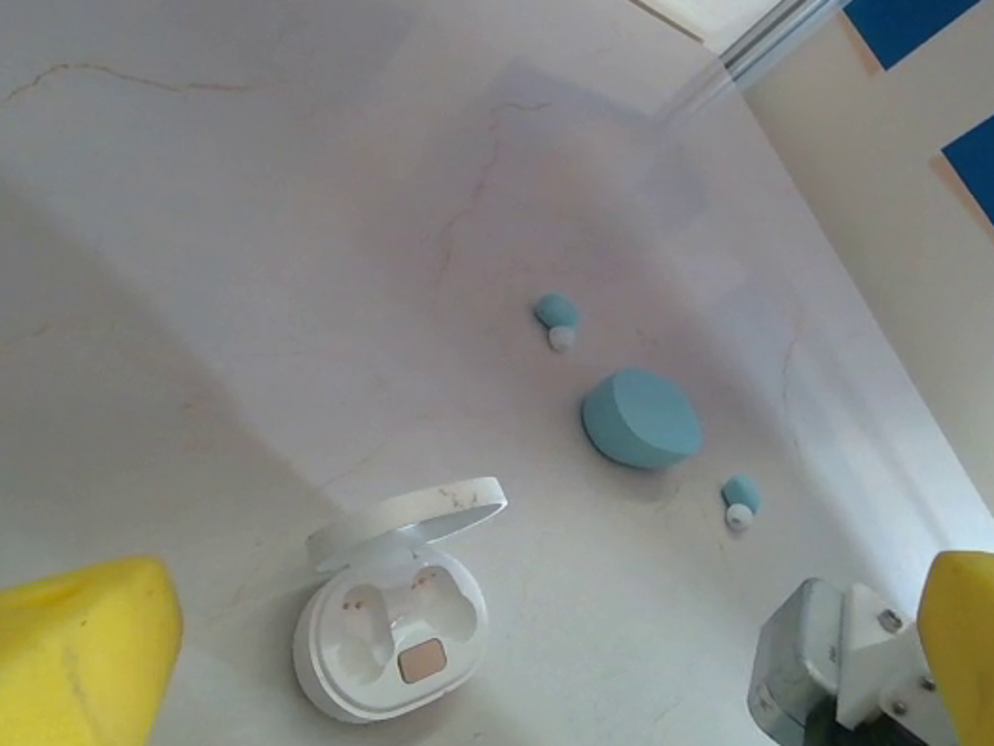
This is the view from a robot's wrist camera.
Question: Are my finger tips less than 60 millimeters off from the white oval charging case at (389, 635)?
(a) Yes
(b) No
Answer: b

